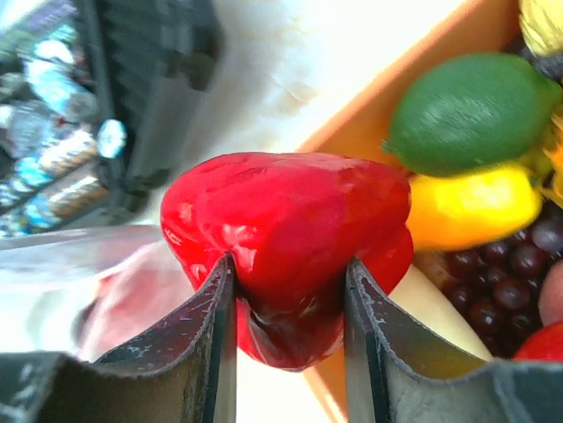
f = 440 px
Of the surface at <135, 122> and the red toy pepper near <284, 216>, the one in front from the camera's view is the red toy pepper near <284, 216>.
Looking through the camera, the surface at <70, 69> is about 528 millimetres away.
Checking the surface at <536, 198> against the surface at <129, 79>, the farther from the camera turns out to be the surface at <129, 79>.
Looking through the camera, the surface at <233, 233> is about 128 millimetres away.
Between the surface at <192, 183> and the surface at <392, 356>, the one more in the foreground is the surface at <392, 356>.
The segment joining the surface at <392, 356> and the red toy pepper near <284, 216> has a length of 61 millimetres.
The surface at <135, 122> and the surface at <129, 79> sit about 53 millimetres from each other.
